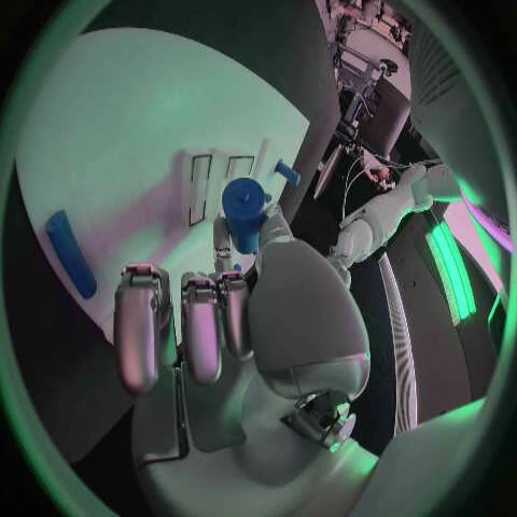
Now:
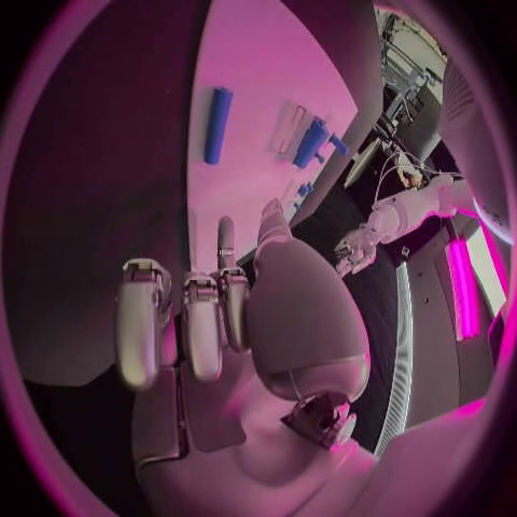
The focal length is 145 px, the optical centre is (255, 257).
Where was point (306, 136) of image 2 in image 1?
[227, 187]
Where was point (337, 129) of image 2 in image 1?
[285, 154]
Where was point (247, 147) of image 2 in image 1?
[140, 240]
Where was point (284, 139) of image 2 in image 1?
[191, 207]
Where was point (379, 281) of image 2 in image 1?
[363, 281]
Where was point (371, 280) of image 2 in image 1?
[354, 283]
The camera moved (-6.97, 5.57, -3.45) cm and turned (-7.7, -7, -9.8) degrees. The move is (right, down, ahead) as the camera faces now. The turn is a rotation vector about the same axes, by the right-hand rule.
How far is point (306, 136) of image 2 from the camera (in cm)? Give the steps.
Match in image 1: (227, 187)
Lens distortion: too large to triangulate
Estimated depth: about 15.7 cm
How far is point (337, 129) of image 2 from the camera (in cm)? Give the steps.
Match in image 1: (285, 154)
Lens distortion: too large to triangulate
Estimated depth: about 23.6 cm
